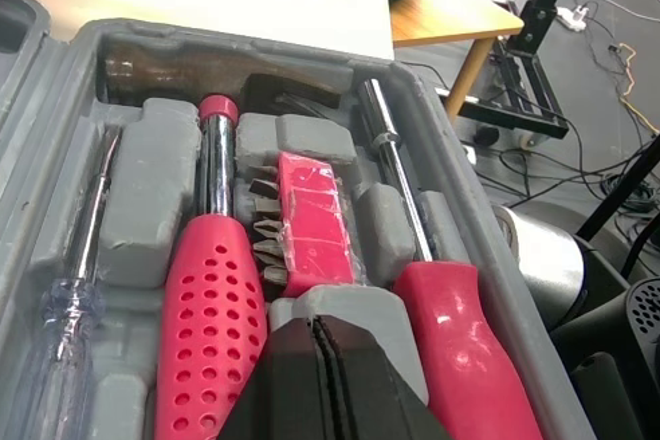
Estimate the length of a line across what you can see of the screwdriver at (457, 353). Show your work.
Physical size ≈ 1.7 cm
Opposite edges: (422, 368), (496, 338)
Size in the image = √((496 − 422)² + (368 − 338)²) = 80 px
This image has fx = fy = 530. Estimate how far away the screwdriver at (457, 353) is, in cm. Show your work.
Distance = focal length × physical size ÷ size in the image = 530 × 1.7 ÷ 80 = 11.3 cm
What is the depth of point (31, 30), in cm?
16.4
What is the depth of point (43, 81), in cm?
15.0
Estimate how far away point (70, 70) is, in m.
0.156
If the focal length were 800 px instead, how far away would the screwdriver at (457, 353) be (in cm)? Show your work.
Distance = focal length × physical size ÷ size in the image = 800 × 1.7 ÷ 80 = 17.0 cm
